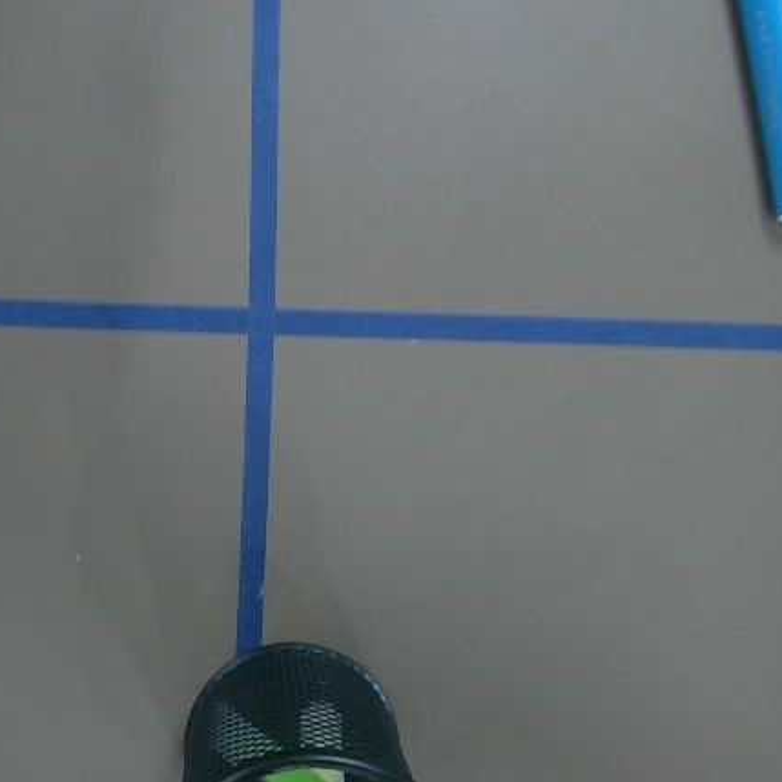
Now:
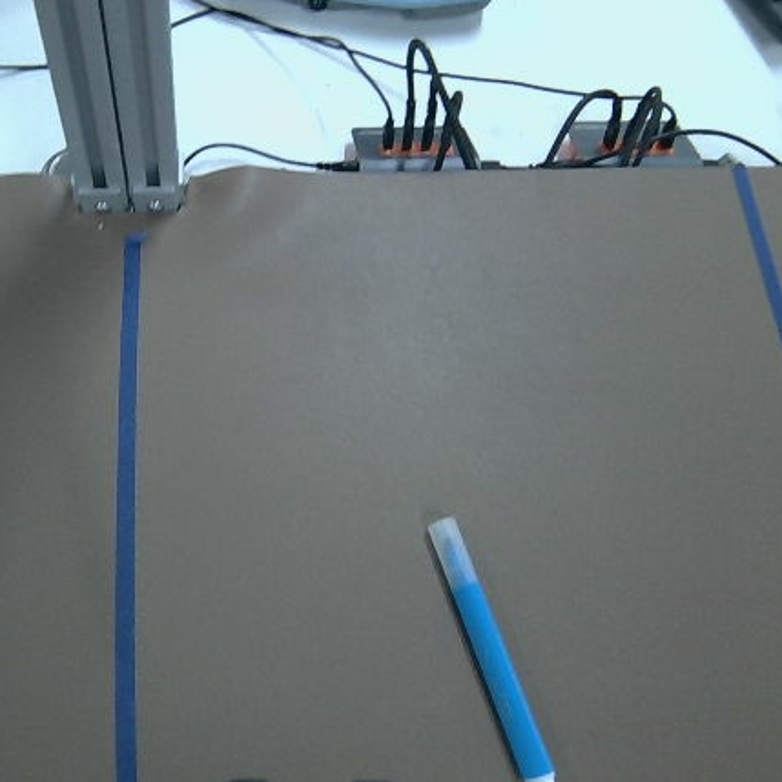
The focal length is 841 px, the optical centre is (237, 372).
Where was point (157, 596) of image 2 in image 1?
[293, 63]
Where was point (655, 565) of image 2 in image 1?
out of view
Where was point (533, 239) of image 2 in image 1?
out of view
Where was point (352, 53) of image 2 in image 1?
out of view
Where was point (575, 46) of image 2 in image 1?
out of view
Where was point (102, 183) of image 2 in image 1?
out of view
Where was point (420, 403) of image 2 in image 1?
out of view
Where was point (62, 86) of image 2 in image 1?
out of view
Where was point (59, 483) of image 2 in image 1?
out of view
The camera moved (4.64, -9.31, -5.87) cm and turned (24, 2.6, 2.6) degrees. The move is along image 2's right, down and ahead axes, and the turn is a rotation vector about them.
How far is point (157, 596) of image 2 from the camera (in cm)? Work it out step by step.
Match in image 1: (293, 63)
Lens distortion: small
With the camera's turn undone = (293, 63) rotated by (-24, -2.6, -2.6) degrees = (247, 427)
Disparity in y = 427 - 596 = -169 px
Pixels from centre = 427 - 372 = 55 px
Depth = (focal length * move down - pixels from centre * move ahead) / disparity = (841 * (-9.31) - 55 * (-5.87)) / (-169) = (-7829.71 - (-322.85)) / (-169) = -7506.86 / (-169) = 44.4 cm
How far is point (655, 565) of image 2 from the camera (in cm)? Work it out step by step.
Match in image 1: out of view, so can't triangulate
Depth: about 45.5 cm
